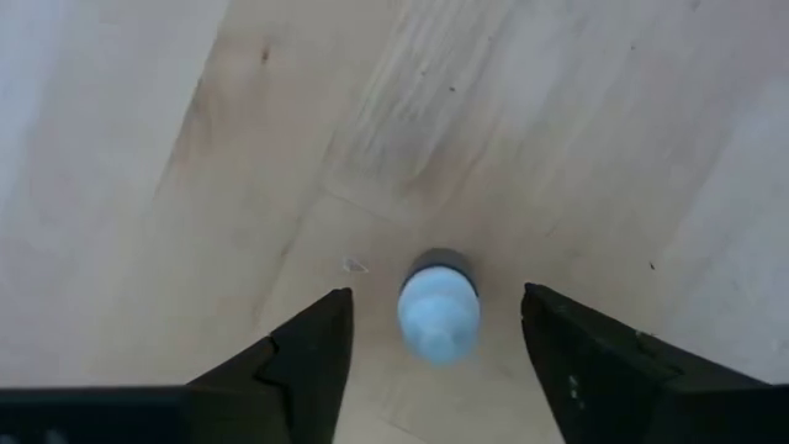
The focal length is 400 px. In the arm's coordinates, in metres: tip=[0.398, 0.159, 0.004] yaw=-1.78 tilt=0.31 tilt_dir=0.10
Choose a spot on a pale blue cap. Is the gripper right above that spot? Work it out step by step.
Pale blue cap: at (439, 323)
Going straight down, the gripper lands at: (434, 296)
Error right in the image ≈ 0.002 m
Error up in the image ≈ -0.001 m
Image right, in the arm's axes = (cos(yaw), sin(yaw)) = (cos(-1.78), sin(-1.78)) = (-0.208, -0.978)
Image up, in the arm's axes = (-sin(yaw), cos(yaw)) = (0.978, -0.208)
Move = error right * image right + error up * image up = 0.002 * (-0.208, -0.978) + (-0.001) * (0.978, -0.208) = (-0.001, -0.002) m
Goal = tip + move = (0.398, 0.159) + (-0.001, -0.002) = (0.397, 0.157) m
Distance to move = sqrt((-0.001)^2 + (-0.002)^2) = 0.002 m
Lined up (within 0.02 m)? 0.002 < 0.02, so yes
